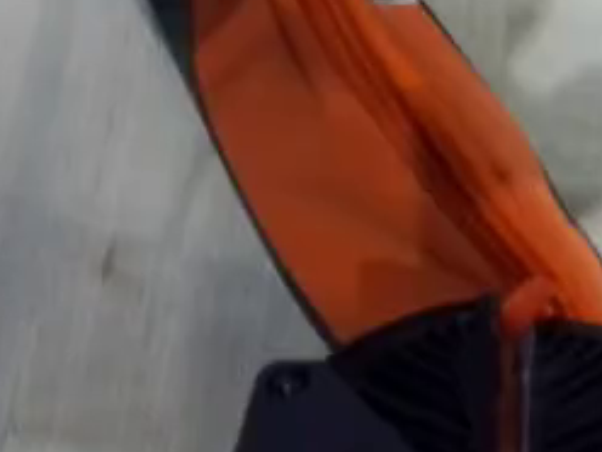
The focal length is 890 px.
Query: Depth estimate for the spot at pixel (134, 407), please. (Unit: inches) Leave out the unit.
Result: 11.8
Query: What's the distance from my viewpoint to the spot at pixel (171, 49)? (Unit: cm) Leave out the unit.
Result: 32.6
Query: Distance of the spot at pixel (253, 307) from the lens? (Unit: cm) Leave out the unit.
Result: 30.5
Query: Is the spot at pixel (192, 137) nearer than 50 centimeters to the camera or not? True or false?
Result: true
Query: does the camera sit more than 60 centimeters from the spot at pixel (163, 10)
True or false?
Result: false
